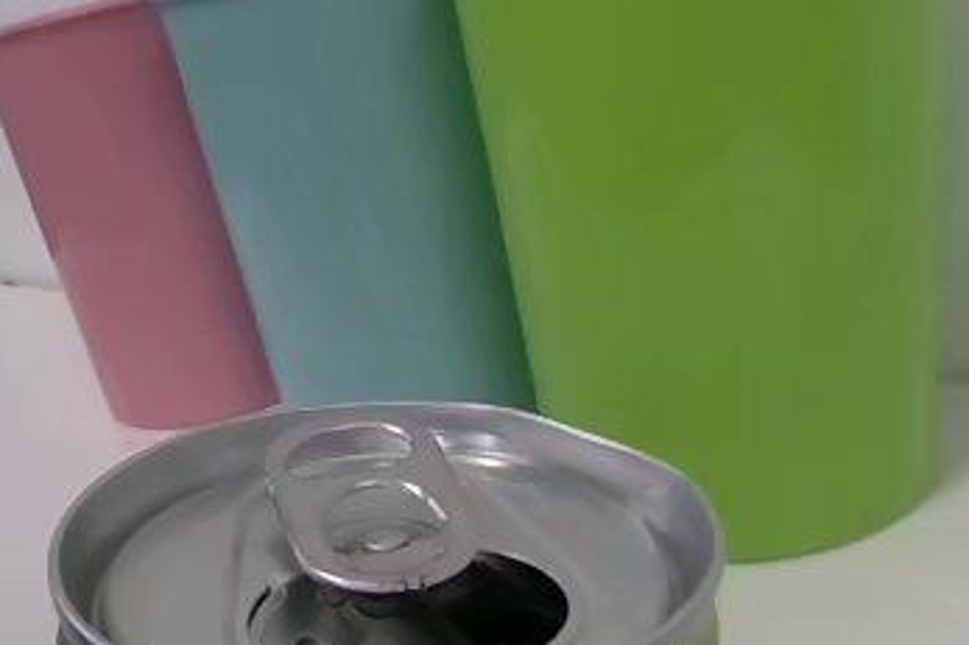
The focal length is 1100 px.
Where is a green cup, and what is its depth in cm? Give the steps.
Position in the image: (713, 157)
Endpoints: (508, 256), (932, 169)
Size in pixels = √((932 − 508)² + (256 − 169)²) = 433 px
Physical size ≈ 13.9 cm
Depth = focal length × physical size / size in pixels = 1100 × 13.9 / 433 = 35.3 cm
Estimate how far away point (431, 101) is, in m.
0.426
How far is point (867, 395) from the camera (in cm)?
35.9
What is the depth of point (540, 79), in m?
0.336
